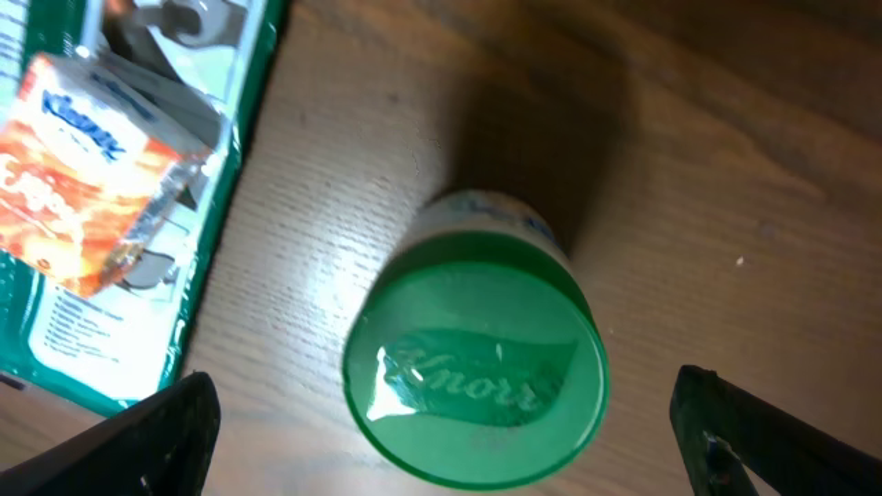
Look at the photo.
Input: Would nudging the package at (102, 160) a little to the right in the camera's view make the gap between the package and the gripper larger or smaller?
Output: smaller
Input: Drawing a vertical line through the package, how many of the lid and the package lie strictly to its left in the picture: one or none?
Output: none
